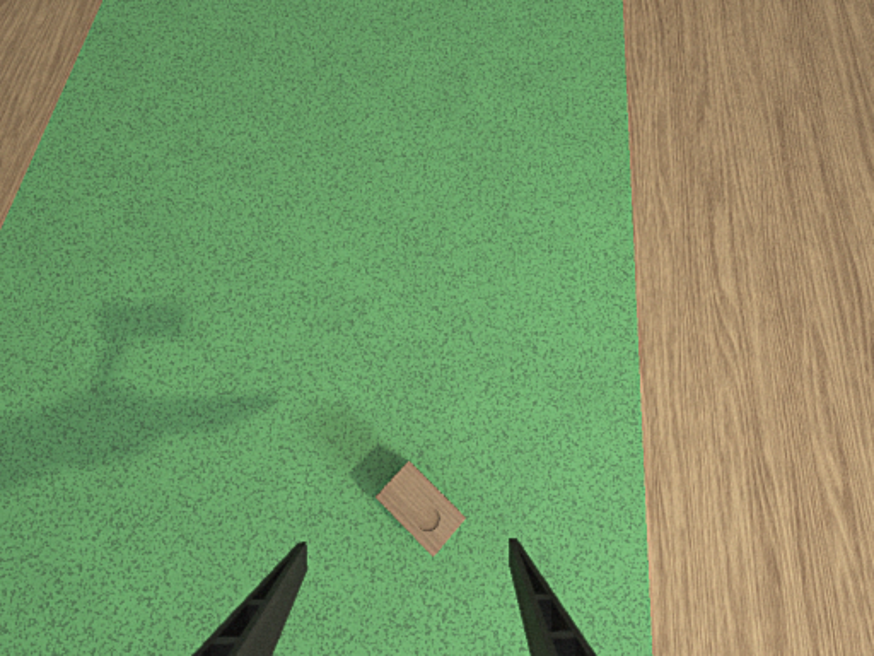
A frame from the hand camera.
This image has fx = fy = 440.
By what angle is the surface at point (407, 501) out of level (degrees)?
~0 deg
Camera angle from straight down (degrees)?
~17 deg
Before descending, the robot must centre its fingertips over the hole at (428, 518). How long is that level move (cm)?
~2.5 cm
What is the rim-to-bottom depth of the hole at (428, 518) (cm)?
~0.4 cm
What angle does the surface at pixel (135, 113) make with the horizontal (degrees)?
~0 deg
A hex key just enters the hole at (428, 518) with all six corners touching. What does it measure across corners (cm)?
~2.1 cm
